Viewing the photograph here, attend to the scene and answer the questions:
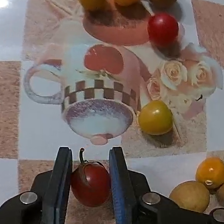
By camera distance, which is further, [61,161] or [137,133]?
[137,133]

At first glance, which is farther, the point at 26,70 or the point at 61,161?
the point at 26,70

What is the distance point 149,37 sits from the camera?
0.153m

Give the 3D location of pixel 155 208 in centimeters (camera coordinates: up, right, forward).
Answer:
(-3.4, 1.5, 7.4)

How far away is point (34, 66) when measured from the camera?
5.59 inches

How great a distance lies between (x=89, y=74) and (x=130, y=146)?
0.054 m

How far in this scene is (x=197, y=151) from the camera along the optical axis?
0.523 feet

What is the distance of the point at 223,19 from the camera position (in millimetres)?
178

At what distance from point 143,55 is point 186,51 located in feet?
0.119

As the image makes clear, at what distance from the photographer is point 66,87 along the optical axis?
0.145 metres

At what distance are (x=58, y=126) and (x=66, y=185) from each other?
0.190ft

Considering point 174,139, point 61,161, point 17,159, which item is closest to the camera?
point 61,161

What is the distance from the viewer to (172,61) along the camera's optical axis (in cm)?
16.2

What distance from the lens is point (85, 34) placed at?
15.1cm

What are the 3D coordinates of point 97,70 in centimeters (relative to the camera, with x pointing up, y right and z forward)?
(2.7, -0.9, 15.0)

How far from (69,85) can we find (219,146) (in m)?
0.120

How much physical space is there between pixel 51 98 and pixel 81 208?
7.4cm

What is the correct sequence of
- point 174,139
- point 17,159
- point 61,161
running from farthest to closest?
point 174,139 → point 17,159 → point 61,161

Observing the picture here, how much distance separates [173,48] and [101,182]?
109 mm

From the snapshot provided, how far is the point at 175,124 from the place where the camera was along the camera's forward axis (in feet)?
0.518

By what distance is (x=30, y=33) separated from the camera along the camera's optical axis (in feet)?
0.471

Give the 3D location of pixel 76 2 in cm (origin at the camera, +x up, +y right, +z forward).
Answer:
(7.9, -2.5, 15.2)
